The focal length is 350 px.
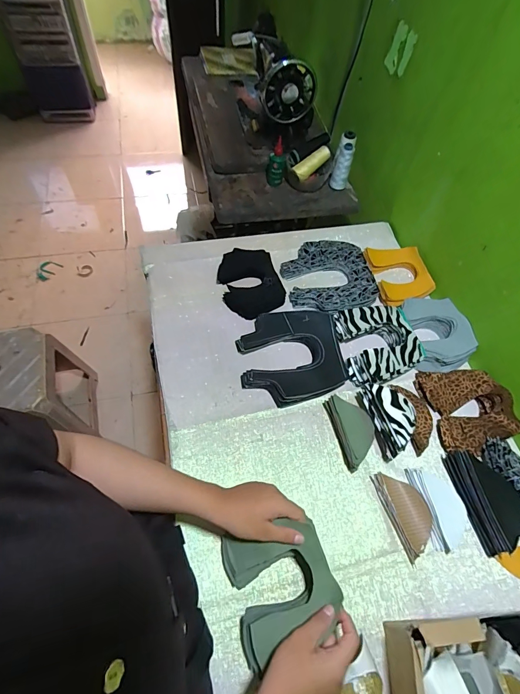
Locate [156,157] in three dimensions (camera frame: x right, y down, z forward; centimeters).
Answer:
(-64.0, -118.1, 218.0)

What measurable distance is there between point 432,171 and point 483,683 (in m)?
0.821

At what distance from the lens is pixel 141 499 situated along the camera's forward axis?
41.4 centimetres

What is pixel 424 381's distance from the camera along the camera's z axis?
65.7 cm

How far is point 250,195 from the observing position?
90.2cm

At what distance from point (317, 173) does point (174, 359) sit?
2.062 feet

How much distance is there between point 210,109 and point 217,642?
1.218 m

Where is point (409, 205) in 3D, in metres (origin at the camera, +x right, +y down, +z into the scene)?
(0.355, -0.337, 0.833)

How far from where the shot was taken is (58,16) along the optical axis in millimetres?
1620

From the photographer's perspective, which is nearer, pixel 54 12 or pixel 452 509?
pixel 452 509

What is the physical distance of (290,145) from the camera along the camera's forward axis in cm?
99.6

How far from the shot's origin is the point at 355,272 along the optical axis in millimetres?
774

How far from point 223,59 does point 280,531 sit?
58.58 inches

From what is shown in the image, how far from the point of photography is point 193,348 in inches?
26.38

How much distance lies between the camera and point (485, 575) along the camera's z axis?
1.692 feet

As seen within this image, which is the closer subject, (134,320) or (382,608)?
(382,608)

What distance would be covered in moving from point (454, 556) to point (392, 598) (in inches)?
4.54

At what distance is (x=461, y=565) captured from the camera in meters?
0.520

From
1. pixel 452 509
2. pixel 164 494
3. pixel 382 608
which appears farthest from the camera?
pixel 452 509

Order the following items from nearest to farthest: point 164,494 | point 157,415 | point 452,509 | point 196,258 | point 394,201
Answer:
point 164,494, point 452,509, point 196,258, point 394,201, point 157,415

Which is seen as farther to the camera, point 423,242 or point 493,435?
point 423,242

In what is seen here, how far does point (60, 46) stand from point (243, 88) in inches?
50.72

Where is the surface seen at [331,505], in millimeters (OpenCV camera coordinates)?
(112, 249, 552)
